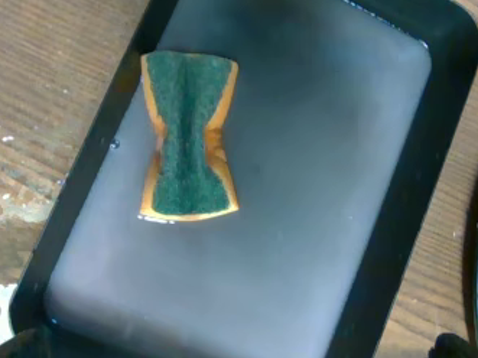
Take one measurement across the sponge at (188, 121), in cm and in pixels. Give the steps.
Physical span ≈ 9.0 cm
Edge pixels: (188, 54), (188, 221)
Span in pixels = 221 - 54 = 167 px
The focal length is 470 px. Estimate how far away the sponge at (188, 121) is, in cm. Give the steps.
Distance = focal length × physical span / span in pixels = 470 × 9.0 / 167 = 25.3 cm
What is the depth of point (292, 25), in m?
0.29
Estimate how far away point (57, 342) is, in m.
0.25
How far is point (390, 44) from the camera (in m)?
0.31
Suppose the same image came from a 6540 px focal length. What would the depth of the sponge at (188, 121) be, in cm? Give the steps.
Distance = focal length × physical span / span in pixels = 6540 × 9.0 / 167 = 352.5 cm
